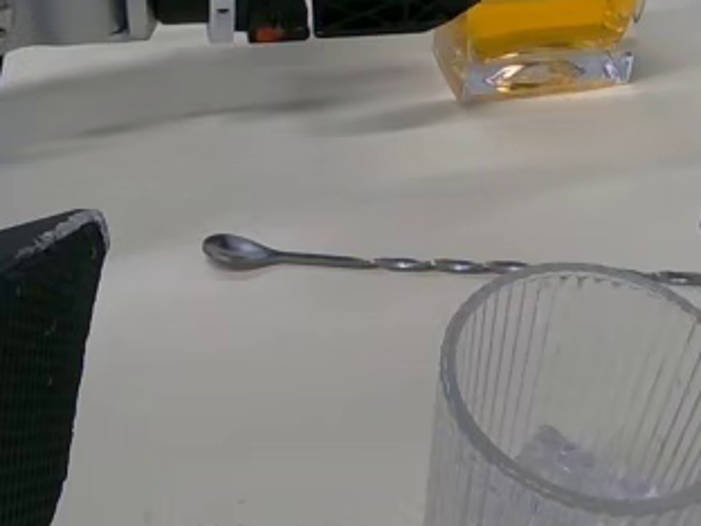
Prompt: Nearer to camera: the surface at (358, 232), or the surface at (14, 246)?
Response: the surface at (14, 246)

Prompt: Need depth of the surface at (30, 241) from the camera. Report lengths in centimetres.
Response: 8.3 centimetres

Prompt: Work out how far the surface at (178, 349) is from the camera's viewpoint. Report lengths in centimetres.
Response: 32.2 centimetres

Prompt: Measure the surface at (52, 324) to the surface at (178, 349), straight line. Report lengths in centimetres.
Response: 24.2 centimetres

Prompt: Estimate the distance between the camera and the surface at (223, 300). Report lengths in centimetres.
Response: 33.9 centimetres

